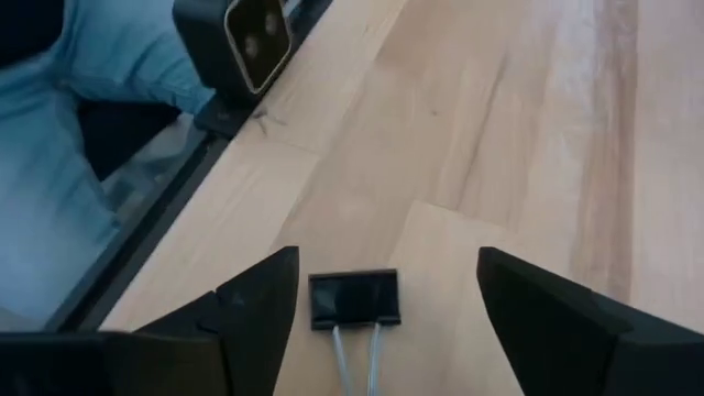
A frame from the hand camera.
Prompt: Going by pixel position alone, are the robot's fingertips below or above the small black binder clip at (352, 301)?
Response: Above

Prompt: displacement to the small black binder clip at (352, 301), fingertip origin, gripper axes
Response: Left: 1.1 cm, down: 3.0 cm and forward: 1.9 cm

